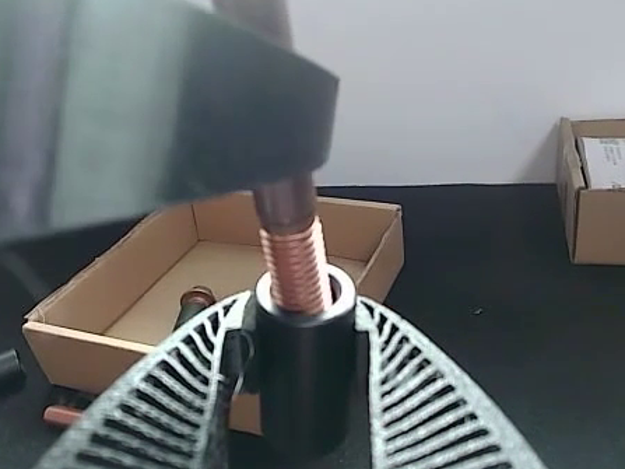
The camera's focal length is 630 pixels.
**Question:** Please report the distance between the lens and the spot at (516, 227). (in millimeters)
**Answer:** 433 mm

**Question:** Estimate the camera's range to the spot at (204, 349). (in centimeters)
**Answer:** 11.8 cm

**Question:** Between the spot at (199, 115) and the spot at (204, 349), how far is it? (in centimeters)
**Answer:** 5.8 cm

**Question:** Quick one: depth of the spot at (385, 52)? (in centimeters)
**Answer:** 45.5 cm

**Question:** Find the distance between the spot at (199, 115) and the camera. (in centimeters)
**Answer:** 7.1 cm

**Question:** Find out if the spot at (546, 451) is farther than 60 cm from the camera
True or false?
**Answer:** false

